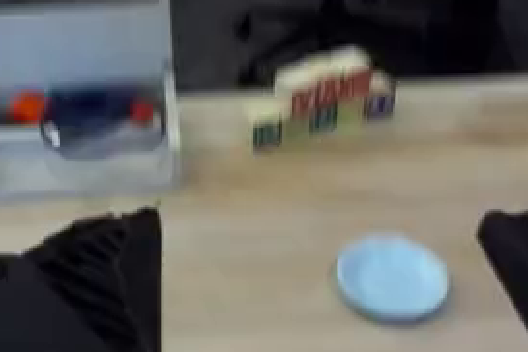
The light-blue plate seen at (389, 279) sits 52.7 cm from the camera.
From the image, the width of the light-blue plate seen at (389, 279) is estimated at 8.2 cm.
